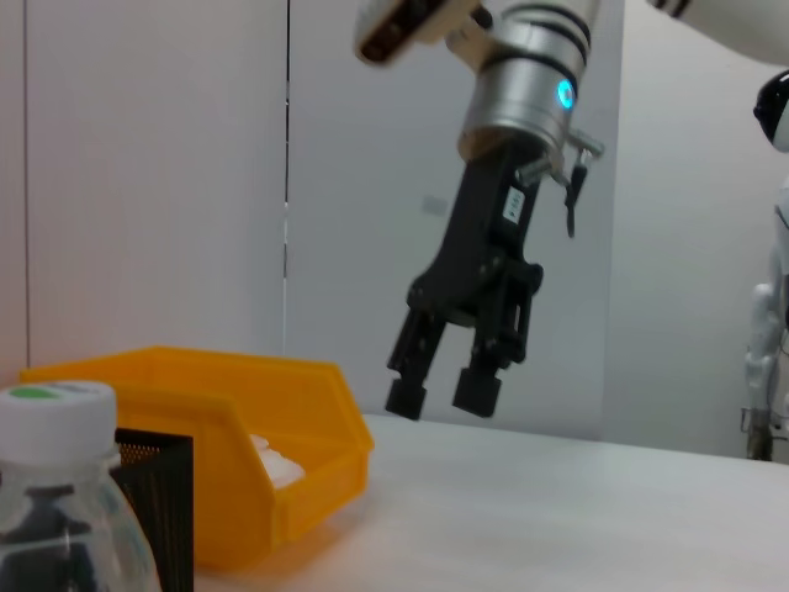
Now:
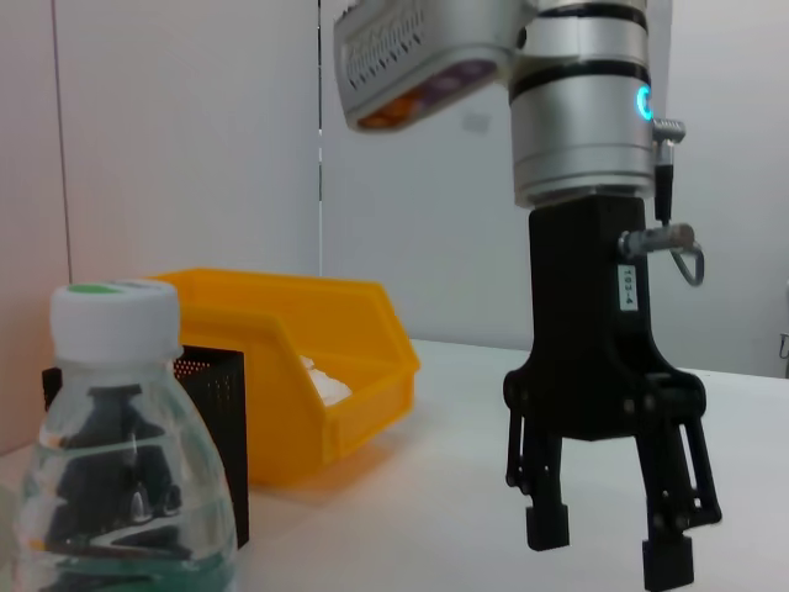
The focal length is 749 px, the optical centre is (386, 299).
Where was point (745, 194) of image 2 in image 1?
[702, 270]
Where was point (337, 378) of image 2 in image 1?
[291, 458]
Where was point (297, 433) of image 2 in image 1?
[247, 516]
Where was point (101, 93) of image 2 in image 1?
[68, 179]
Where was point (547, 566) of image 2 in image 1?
out of view
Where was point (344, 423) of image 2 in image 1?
[294, 506]
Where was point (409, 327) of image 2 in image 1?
[370, 403]
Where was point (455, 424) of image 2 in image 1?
[409, 504]
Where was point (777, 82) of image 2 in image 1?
[729, 164]
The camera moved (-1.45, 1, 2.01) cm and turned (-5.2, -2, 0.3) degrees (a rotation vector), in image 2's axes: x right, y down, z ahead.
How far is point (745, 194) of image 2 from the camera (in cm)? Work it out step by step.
In image 1: (702, 270)
Lens distortion: small
Without the rotation = (702, 270) rotated by (5.2, 2, -0.3) degrees = (736, 199)
Parallax in x = 736 - 745 = -9 px, too small to triangulate
Depth by eye ≈ 227.4 cm
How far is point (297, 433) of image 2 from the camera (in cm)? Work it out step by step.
In image 1: (247, 516)
Lens distortion: small
Without the rotation = (247, 516) rotated by (5.2, 2, -0.3) degrees = (278, 444)
Parallax in x = 278 - 297 = -19 px
Pixels from centre = 278 - 386 = -108 px
Depth = (focal length × move right - pixels from centre × move ahead) / parallax = (749 × (-1.45) - (-108) × 2.01) / (-19) = (-1086.05 - (-217.08)) / (-19) = -868.97 / (-19) = 45.7 cm
